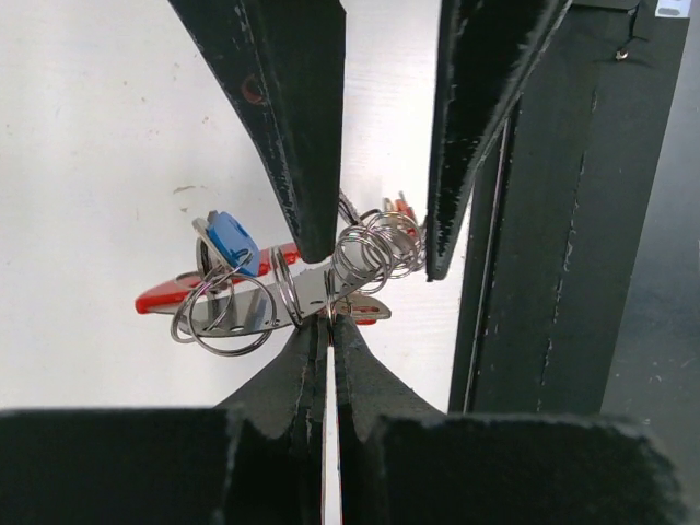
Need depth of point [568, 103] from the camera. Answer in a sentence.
The distance from the camera to point [568, 103] is 38.5 cm.
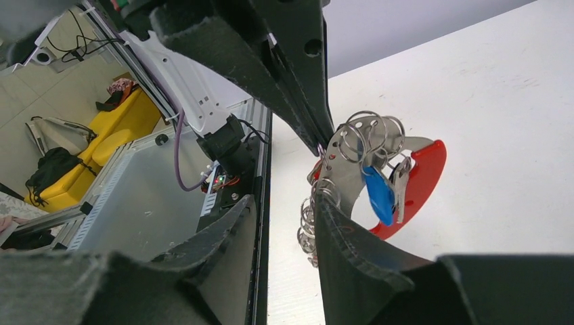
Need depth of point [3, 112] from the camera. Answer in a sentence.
The distance from the camera to point [3, 112] is 217.9 cm.
